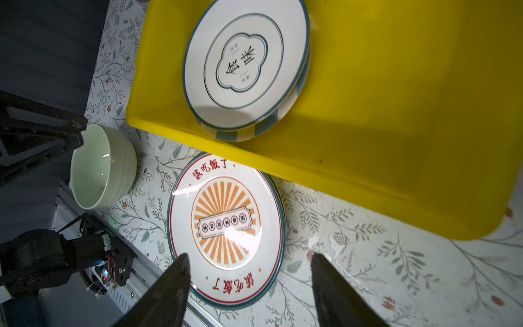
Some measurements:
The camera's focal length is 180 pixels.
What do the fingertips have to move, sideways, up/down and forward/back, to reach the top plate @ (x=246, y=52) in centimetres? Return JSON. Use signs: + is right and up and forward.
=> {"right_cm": -0.6, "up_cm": 9.8, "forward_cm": 23.6}
